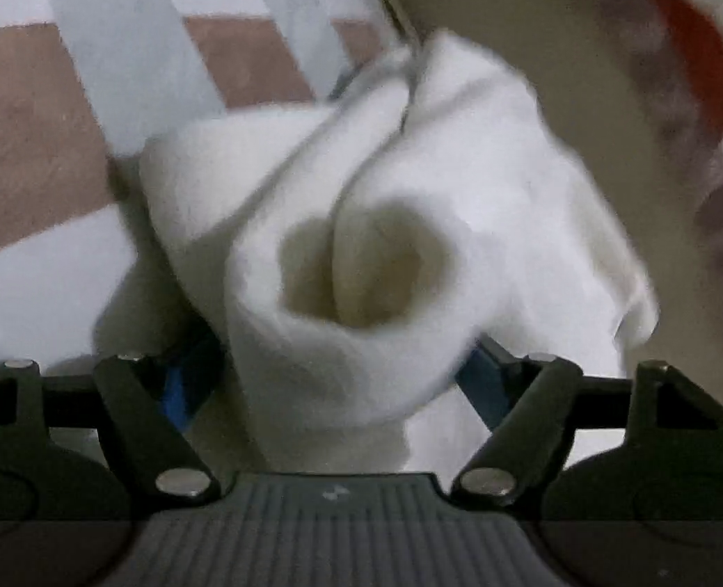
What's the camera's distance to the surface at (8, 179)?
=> 11cm
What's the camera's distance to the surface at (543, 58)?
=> 40cm
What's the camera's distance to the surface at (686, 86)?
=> 35cm
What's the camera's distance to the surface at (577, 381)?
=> 10cm
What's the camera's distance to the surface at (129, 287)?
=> 14cm
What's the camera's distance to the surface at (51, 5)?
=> 13cm
